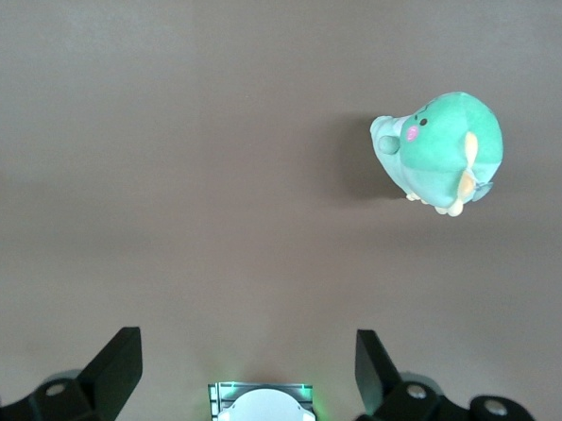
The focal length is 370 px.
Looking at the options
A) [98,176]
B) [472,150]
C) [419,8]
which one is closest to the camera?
[472,150]

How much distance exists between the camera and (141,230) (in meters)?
0.593

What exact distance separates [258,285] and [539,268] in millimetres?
469

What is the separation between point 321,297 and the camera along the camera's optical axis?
0.630m

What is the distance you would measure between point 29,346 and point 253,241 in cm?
47.7

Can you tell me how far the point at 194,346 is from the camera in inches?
26.29

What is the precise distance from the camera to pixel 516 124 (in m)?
0.531

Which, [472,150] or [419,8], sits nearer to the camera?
[472,150]

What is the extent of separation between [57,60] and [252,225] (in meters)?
0.370

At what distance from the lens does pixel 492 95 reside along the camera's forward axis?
1.702 feet

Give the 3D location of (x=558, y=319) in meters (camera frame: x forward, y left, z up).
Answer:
(0.638, -0.483, -0.190)

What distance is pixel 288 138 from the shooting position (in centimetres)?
54.1

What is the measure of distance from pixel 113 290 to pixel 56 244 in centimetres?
12.2

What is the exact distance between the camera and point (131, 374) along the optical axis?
0.466 feet

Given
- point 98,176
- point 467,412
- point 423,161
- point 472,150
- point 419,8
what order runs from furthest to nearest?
point 98,176 → point 419,8 → point 423,161 → point 472,150 → point 467,412

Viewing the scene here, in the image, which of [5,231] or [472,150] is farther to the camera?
[5,231]

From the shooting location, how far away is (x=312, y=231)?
590mm

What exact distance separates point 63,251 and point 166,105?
309 millimetres

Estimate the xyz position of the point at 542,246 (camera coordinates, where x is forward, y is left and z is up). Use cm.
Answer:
(59.4, -42.5, -5.9)

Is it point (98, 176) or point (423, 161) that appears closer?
point (423, 161)

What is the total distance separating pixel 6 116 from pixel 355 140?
0.524 meters

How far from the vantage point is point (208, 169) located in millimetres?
558

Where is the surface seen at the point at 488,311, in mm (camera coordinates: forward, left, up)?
(635, -360, -174)
